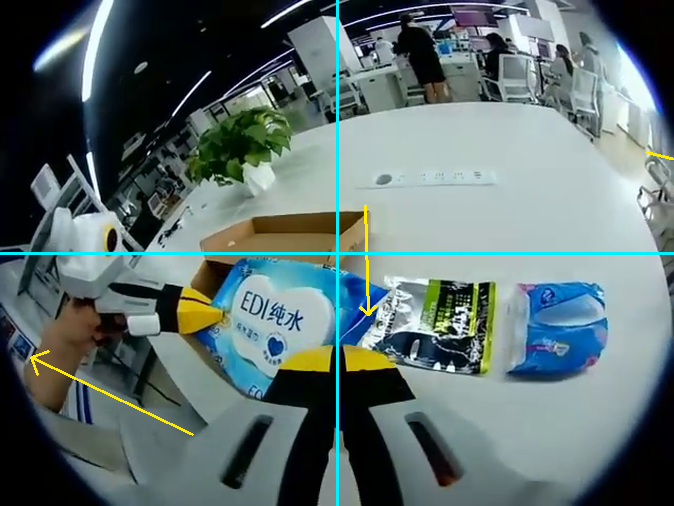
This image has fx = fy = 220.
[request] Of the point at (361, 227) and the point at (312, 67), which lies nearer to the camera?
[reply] The point at (361, 227).
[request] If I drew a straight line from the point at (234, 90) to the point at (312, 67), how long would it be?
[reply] 245.9 centimetres.
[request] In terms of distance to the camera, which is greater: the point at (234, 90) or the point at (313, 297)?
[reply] The point at (234, 90).
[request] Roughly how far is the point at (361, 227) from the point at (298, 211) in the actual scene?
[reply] 25.5 centimetres.
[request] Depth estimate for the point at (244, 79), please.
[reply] 452.6 centimetres.
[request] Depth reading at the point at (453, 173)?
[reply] 40.5 centimetres.
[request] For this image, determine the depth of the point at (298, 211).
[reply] 53.6 centimetres.
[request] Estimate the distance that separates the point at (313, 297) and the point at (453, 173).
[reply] 41.6 centimetres.
